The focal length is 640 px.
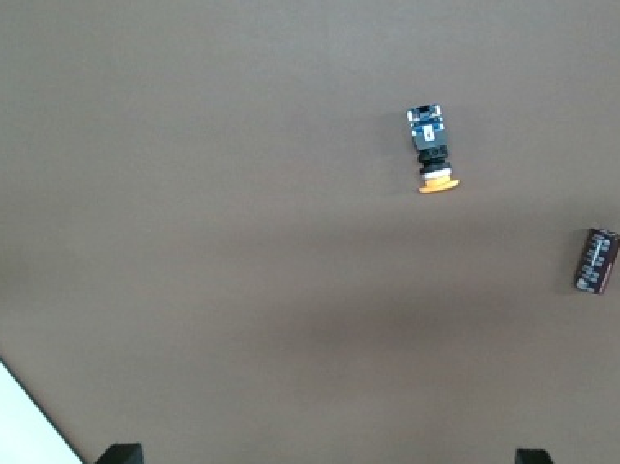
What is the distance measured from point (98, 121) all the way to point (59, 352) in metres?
0.25

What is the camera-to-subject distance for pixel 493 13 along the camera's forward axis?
57.9cm

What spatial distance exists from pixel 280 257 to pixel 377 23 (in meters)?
0.25

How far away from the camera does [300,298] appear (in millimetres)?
655

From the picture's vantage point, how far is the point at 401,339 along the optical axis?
2.143ft

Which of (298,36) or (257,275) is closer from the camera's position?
(298,36)

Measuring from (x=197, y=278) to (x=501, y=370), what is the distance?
331 millimetres

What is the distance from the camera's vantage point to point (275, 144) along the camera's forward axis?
625mm

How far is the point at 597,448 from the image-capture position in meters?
0.66

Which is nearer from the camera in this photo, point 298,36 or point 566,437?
point 298,36

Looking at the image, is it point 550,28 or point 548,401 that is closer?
point 550,28

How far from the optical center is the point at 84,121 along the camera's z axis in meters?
0.64

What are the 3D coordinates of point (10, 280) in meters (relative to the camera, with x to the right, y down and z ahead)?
(-0.305, 0.050, 0.682)

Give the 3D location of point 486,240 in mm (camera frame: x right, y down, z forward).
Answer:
(178, 9, 623)

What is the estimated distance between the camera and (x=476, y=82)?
593 mm

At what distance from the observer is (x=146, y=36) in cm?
61.7

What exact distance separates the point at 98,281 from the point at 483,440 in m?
0.44
